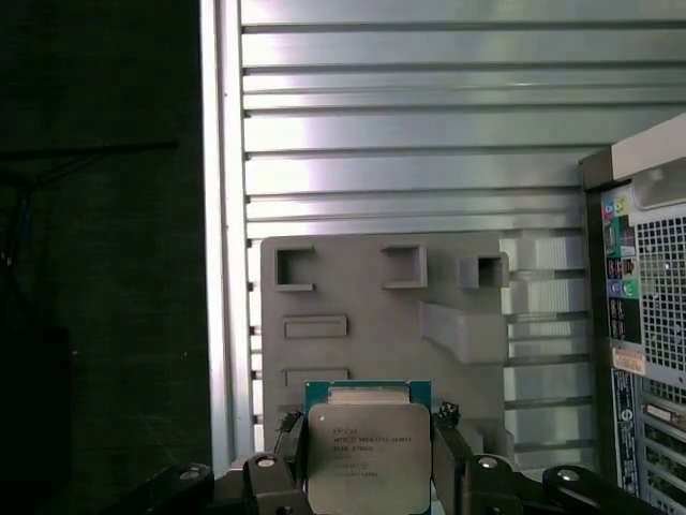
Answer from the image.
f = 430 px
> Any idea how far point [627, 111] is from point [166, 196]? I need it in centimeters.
About 110.7 centimeters
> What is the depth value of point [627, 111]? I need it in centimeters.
About 40.3 centimeters
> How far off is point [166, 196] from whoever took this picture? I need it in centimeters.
About 119.8 centimeters
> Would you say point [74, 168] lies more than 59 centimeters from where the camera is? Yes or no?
Yes
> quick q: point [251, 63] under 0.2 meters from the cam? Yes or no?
No
